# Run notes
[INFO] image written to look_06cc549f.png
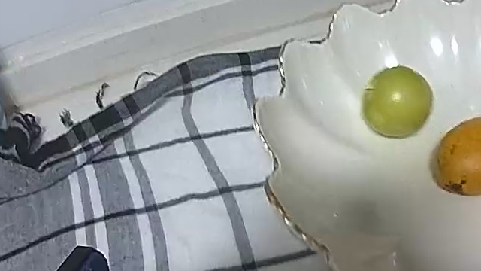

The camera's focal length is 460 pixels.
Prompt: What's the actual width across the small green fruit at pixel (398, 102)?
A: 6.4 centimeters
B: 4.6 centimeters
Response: B

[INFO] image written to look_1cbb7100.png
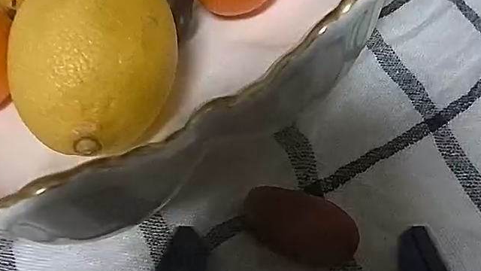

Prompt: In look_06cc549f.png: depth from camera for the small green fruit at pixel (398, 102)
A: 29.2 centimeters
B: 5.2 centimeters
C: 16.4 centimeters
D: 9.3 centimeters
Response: A

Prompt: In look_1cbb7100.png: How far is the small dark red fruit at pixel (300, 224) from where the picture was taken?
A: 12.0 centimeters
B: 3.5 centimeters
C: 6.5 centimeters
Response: A

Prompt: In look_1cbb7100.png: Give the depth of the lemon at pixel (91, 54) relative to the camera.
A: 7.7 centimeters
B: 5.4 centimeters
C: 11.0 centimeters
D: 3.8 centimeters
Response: C

